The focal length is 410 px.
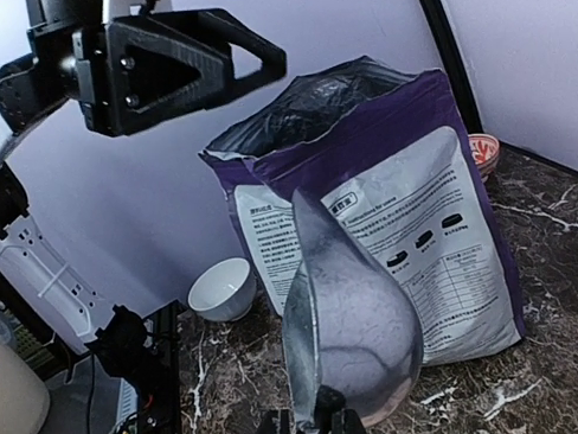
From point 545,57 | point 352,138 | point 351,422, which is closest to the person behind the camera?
point 351,422

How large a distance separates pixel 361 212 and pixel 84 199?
0.577m

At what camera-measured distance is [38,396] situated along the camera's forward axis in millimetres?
655

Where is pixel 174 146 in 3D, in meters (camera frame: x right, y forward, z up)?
(-0.201, 0.687, 0.123)

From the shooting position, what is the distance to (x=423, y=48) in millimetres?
726

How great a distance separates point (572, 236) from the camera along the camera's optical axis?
1.463ft

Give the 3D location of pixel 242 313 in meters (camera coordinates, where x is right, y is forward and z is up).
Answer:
(-0.076, 0.642, -0.155)

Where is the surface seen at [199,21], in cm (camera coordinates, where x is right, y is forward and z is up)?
(-5.4, 22.0, 11.6)

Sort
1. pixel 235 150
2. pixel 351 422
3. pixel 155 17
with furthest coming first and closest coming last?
pixel 235 150
pixel 155 17
pixel 351 422

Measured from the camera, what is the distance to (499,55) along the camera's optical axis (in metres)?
0.607

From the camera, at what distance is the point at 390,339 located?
0.334 feet

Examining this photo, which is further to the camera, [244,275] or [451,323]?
[244,275]

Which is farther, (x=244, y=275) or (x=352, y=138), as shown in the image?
(x=244, y=275)

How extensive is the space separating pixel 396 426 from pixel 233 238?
0.491m

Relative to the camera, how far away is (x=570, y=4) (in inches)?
15.71

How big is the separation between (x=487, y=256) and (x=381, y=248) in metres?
0.090

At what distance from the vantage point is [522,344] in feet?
1.227

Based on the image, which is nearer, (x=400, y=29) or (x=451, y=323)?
(x=451, y=323)

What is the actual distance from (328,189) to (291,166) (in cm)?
3.4

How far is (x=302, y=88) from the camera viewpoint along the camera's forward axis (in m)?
0.346

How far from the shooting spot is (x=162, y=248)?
0.751 metres

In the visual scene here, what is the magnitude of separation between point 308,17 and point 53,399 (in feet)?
2.950

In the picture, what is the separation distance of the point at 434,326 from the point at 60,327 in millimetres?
758
